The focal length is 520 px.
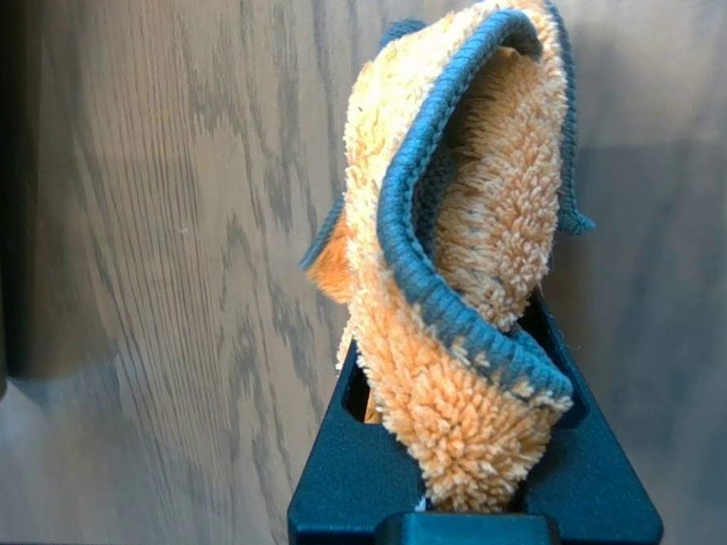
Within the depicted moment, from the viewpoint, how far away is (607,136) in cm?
15.1

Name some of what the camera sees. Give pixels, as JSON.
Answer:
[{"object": "cloth", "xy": [454, 270]}]

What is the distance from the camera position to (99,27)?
0.945ft

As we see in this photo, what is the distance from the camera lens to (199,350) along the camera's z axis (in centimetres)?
32.7

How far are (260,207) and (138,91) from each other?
98mm

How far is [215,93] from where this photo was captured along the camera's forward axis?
252mm

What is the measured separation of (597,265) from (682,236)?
0.027 metres

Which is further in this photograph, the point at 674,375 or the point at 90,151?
the point at 90,151

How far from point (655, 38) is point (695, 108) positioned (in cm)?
2.2

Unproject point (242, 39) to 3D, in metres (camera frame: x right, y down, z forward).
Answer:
(-0.052, -0.101, 0.232)

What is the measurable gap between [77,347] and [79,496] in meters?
0.202

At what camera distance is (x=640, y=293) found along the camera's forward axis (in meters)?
0.158

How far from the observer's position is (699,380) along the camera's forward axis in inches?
6.08

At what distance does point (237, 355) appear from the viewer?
0.306 m

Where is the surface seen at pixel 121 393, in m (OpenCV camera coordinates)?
(-0.182, 0.092, 0.408)

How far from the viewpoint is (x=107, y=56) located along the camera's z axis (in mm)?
292

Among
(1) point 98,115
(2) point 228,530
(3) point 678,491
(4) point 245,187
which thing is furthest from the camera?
(2) point 228,530

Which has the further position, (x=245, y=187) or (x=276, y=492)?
(x=276, y=492)
